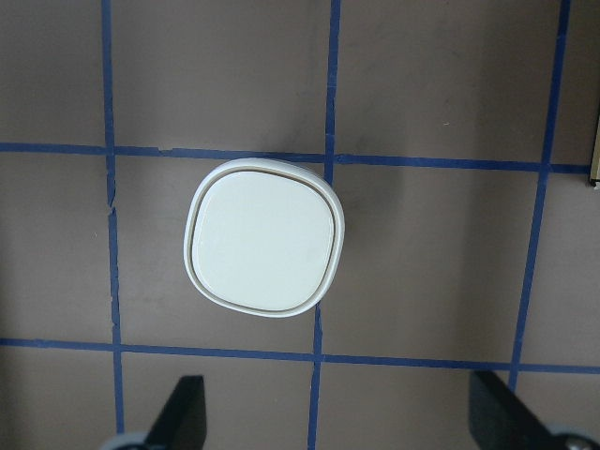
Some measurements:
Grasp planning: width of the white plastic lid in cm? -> My estimate is 12.7 centimetres.
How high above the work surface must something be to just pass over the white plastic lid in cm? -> Its top is 14.0 centimetres up.
